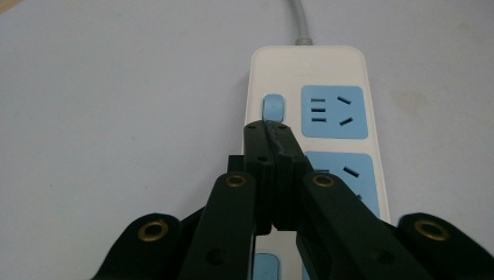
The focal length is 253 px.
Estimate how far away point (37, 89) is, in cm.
20.7
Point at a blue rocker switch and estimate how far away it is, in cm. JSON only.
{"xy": [274, 108], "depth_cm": 14.2}
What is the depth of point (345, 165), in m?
0.125
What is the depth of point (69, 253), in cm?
14.6
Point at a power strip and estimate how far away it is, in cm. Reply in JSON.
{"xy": [309, 64], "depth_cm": 15.6}
